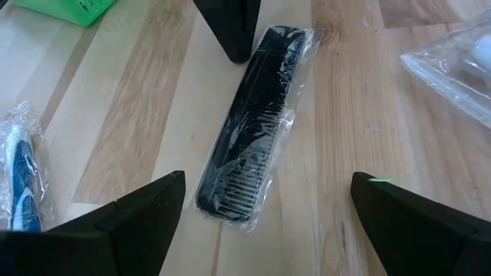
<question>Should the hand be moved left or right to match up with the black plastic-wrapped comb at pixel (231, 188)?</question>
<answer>Left</answer>
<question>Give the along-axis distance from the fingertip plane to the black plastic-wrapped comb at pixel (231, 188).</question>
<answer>~1.2cm</answer>
